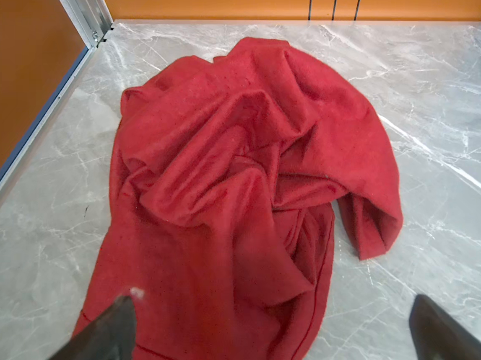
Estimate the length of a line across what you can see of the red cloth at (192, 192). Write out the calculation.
Actual size ≈ 18.5 cm
Opposite edges: (117, 133), (326, 297)
Apparent size = √((326 - 117)² + (297 - 133)²) = 266 px
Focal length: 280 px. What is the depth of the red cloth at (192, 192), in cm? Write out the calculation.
Depth = focal length · actual size / apparent size = 280 · 18.5 / 266 = 19.5 cm
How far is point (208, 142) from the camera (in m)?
0.182
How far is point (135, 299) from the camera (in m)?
0.177
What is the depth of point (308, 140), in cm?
19.3
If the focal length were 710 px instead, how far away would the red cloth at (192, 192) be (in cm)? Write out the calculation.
Depth = focal length · actual size / apparent size = 710 · 18.5 / 266 = 49.4 cm
